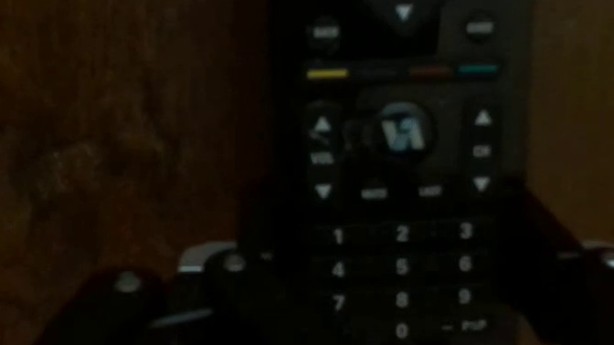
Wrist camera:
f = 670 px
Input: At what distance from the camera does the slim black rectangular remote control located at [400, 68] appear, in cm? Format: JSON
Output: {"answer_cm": 14.1}
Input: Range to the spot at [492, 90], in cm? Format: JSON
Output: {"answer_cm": 14.5}
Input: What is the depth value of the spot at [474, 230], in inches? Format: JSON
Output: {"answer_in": 5.9}
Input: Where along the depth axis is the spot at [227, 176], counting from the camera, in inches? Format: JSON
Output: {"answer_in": 6.6}
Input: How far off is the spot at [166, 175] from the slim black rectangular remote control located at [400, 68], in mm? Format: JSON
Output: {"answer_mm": 64}
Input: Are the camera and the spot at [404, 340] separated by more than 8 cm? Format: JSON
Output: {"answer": true}
